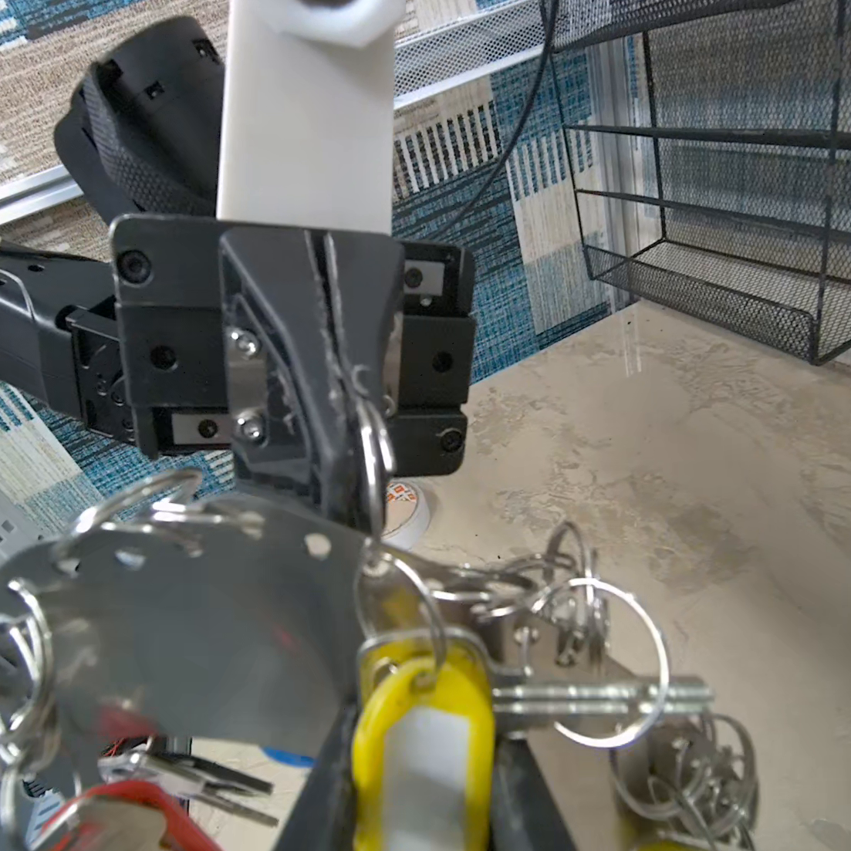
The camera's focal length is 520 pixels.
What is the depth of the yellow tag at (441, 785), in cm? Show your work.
Physical size ~ 2.0 cm
Edge pixels: (354, 780), (489, 789)
Size in pixels = sqrt((489 - 354)**2 + (789 - 780)**2) = 135 px
Distance = focal length * physical size / size in pixels = 520 * 2.0 / 135 = 7.7 cm
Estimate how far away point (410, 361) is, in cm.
16.4
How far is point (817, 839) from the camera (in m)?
0.275
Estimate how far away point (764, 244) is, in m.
0.585
